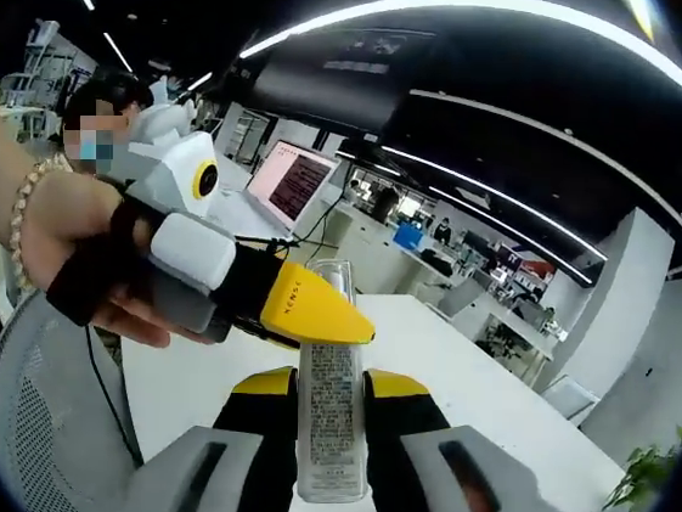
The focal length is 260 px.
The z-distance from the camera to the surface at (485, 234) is nineteen feet.
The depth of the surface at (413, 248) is ten feet.
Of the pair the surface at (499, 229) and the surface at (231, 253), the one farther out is the surface at (499, 229).
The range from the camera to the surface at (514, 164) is ten feet.
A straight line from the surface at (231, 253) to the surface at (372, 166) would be twenty feet long.
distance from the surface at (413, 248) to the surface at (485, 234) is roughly thirteen feet
